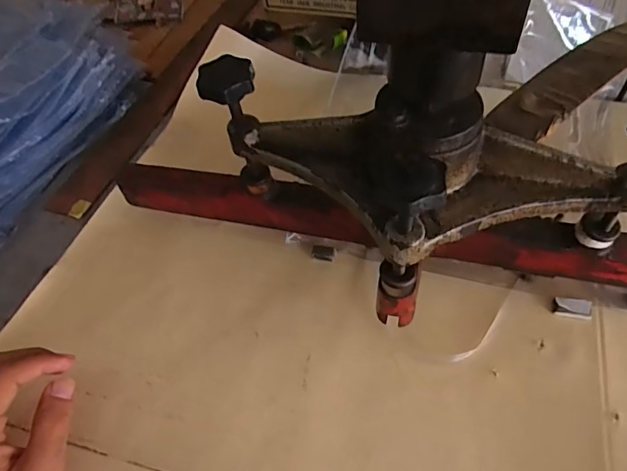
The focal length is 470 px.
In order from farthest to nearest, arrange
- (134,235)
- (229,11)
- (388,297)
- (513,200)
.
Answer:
(229,11)
(134,235)
(388,297)
(513,200)

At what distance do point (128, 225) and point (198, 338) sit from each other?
148 mm

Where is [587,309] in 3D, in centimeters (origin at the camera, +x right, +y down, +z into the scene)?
(20.6, 5.6, 34.9)

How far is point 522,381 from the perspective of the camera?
0.323 m

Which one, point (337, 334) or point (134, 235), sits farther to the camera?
point (134, 235)

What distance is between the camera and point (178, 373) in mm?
351

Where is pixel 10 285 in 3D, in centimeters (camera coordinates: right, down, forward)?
(-26.5, 4.4, 42.0)

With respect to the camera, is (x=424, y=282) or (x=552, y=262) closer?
(x=552, y=262)

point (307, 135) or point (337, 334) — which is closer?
point (307, 135)

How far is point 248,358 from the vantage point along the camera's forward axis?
35.5cm

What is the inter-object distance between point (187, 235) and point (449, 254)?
9.32 inches

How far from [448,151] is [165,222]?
0.965ft

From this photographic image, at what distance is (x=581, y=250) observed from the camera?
31.0cm

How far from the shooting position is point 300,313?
37.3cm

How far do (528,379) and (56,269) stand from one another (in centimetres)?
39.6

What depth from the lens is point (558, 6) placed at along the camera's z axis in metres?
0.465

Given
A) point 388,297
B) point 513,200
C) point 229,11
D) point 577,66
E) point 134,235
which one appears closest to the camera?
point 513,200

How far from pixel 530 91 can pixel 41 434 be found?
0.403m

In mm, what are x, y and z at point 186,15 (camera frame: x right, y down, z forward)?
(-185, -320, 708)

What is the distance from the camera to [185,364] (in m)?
0.357

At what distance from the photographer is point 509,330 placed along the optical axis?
0.348 meters

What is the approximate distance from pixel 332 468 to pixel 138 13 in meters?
0.676

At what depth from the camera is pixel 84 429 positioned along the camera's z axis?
0.332 meters
